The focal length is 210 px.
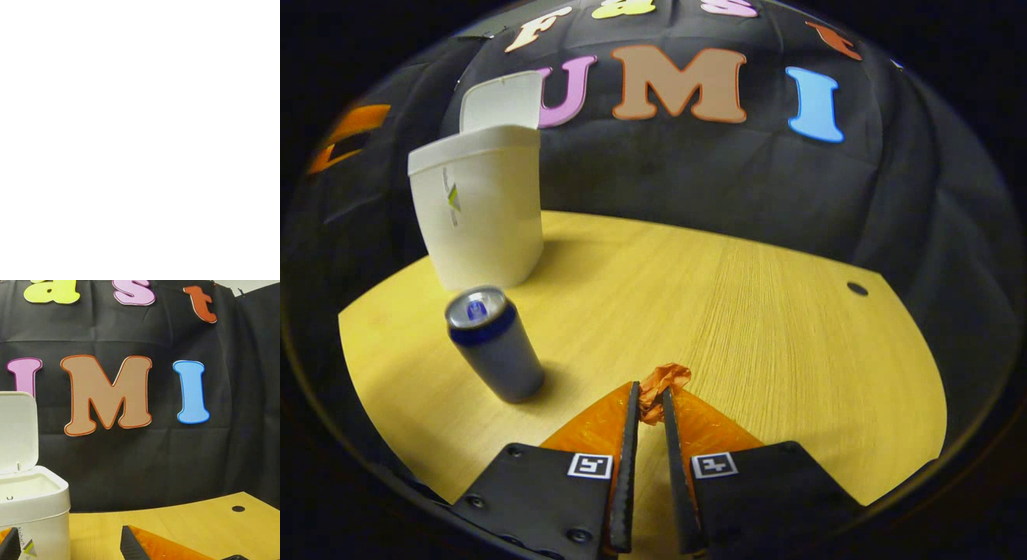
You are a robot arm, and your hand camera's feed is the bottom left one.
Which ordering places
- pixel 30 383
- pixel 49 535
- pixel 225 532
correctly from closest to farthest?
pixel 49 535 < pixel 225 532 < pixel 30 383

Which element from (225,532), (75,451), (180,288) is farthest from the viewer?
(180,288)

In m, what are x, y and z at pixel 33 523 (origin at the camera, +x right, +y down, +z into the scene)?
(-0.134, 0.164, 0.223)

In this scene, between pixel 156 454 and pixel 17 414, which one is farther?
pixel 156 454

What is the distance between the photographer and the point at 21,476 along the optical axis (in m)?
0.368

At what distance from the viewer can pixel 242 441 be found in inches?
33.79

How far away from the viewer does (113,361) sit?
2.277 feet

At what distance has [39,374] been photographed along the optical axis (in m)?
0.607

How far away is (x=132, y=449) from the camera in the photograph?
0.745 meters

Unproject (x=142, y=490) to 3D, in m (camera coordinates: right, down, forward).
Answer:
(0.023, 0.307, 0.775)

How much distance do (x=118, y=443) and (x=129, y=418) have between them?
10.7 cm

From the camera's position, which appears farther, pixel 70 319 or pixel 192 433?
pixel 192 433

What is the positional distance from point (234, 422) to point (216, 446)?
145 mm

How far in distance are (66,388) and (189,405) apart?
0.458m

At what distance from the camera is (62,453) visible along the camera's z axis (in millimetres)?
654

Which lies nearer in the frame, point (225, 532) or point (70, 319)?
point (225, 532)

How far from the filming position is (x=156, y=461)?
2.545ft

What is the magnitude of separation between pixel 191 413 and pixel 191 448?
14.9cm

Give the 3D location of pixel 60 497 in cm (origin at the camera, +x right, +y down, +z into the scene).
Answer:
(-10.4, 12.2, 25.4)

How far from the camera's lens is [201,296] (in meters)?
0.787

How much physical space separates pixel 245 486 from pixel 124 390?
31.14 inches

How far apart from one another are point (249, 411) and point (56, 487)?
85.7 cm

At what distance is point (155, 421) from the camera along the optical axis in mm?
762
